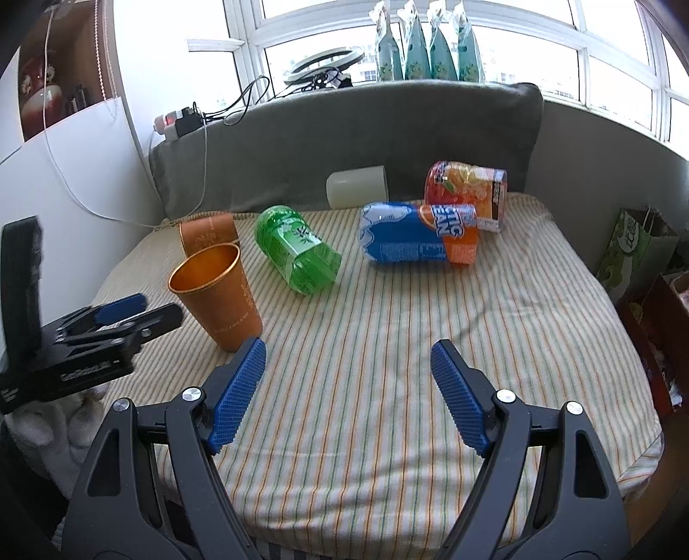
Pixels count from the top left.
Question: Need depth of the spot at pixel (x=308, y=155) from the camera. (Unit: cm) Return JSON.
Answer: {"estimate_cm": 43.4}

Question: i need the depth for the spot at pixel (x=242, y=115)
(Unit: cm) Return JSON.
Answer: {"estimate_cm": 39.8}

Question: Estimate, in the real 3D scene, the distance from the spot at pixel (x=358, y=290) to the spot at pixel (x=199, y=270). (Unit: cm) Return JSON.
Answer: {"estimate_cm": 16.2}

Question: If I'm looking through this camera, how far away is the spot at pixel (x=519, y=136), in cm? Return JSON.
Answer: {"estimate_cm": 33.3}

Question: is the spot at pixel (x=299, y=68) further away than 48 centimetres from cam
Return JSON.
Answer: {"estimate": true}

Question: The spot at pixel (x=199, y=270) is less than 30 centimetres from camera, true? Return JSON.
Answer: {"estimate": true}

